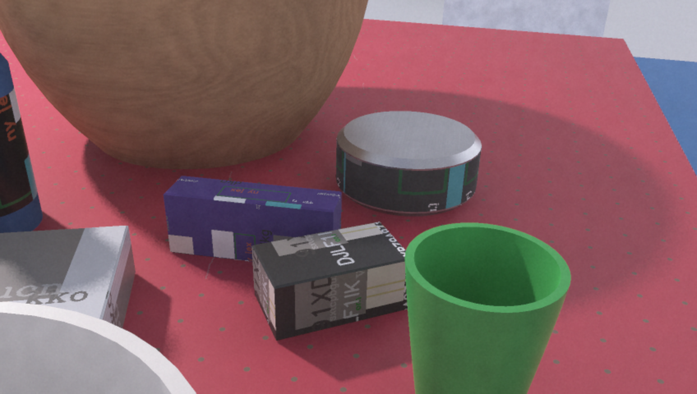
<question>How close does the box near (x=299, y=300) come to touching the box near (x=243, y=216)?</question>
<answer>About 0.6 centimeters</answer>
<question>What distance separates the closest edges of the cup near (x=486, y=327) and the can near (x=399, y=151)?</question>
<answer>About 11.8 centimeters</answer>
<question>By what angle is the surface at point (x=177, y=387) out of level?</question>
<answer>About 0 deg</answer>
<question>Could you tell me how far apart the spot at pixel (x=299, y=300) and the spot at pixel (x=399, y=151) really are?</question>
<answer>About 12.5 centimeters</answer>
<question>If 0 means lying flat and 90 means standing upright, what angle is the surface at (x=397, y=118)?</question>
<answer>About 0 deg</answer>
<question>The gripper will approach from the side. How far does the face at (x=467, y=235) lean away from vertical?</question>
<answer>About 6 deg</answer>
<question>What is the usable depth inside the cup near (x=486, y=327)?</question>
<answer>About 5.9 centimeters</answer>
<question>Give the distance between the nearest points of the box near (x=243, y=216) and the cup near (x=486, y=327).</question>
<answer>About 7.8 centimeters</answer>
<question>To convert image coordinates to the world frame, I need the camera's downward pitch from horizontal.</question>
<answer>About 27 deg</answer>
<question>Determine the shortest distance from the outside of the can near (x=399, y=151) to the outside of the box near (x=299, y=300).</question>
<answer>About 5.2 centimeters</answer>
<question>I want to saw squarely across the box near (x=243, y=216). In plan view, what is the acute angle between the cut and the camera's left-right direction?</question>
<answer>About 81 deg</answer>
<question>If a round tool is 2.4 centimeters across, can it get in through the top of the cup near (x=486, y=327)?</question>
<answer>Yes</answer>
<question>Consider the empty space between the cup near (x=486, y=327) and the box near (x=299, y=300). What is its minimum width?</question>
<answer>About 3.9 centimeters</answer>
